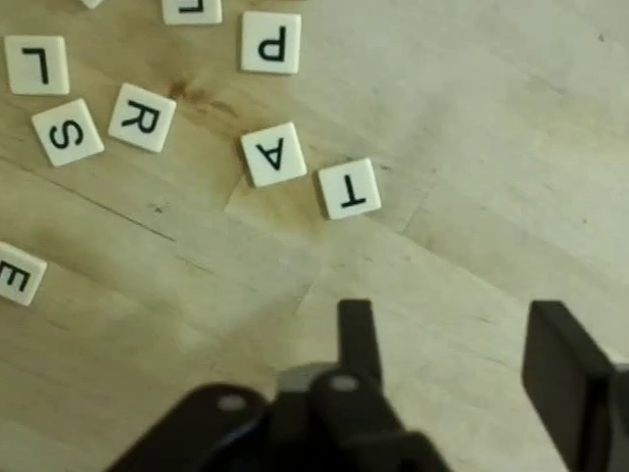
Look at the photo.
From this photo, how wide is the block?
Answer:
about 19 mm
